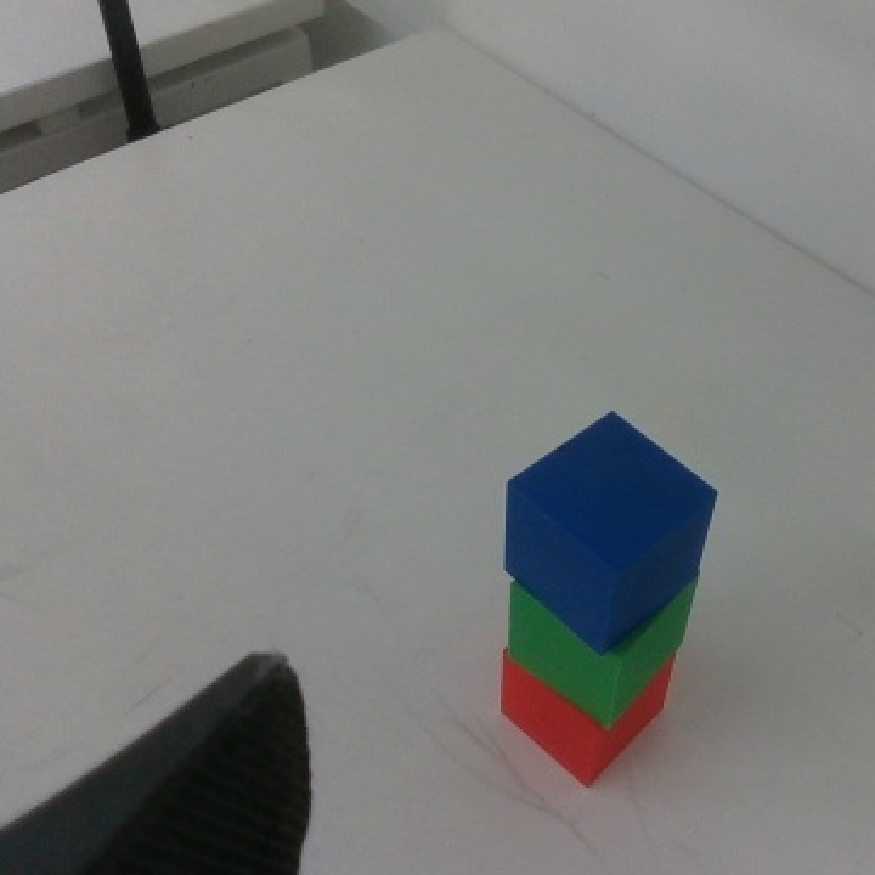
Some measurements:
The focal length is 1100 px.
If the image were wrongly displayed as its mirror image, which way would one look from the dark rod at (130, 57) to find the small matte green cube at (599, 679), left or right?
Left
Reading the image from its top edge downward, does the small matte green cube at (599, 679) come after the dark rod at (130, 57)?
Yes
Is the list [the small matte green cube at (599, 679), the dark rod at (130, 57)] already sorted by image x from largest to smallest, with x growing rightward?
Yes
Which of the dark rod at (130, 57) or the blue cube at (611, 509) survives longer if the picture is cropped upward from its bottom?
The dark rod
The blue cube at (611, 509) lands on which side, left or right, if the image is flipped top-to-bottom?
Right
